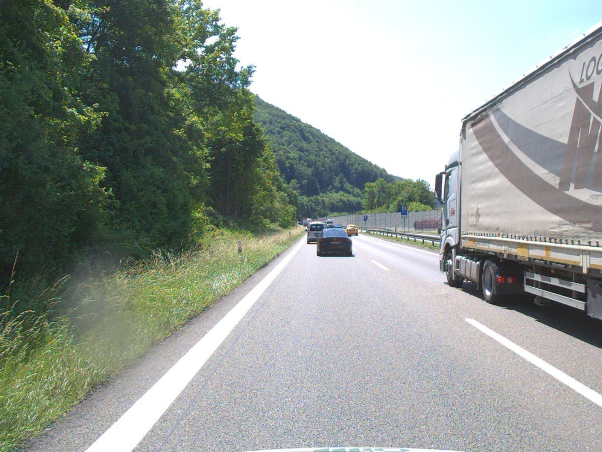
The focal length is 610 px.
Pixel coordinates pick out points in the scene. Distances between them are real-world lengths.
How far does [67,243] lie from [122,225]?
4.45m

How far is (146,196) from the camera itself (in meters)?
21.3

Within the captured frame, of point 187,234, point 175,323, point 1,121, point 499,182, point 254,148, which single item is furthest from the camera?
point 254,148

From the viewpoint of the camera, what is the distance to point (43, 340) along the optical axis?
6.70 meters

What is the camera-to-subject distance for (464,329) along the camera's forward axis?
29.9 ft

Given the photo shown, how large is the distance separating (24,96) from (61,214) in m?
4.27

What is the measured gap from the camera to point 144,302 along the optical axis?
887cm

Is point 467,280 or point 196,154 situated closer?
point 467,280

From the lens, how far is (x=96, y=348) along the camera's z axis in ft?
20.5

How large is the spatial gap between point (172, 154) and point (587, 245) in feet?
61.4

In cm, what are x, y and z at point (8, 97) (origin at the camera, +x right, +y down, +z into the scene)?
(-454, -190, 964)

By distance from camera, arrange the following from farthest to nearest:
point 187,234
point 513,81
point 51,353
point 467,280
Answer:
1. point 187,234
2. point 467,280
3. point 513,81
4. point 51,353

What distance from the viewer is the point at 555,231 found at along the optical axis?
29.5 feet

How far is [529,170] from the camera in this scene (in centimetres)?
1006

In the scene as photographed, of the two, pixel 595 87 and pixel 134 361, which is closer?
pixel 134 361

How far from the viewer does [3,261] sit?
11.7 m

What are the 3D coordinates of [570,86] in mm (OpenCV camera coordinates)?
(3832, -1891, 8474)

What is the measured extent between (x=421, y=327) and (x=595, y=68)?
4322mm

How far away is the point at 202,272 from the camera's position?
14.8 metres

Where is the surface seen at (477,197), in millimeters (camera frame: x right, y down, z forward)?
(3912, -595, 13329)

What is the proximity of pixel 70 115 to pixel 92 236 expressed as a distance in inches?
154

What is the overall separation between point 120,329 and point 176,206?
17407mm

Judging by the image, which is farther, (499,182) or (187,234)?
(187,234)
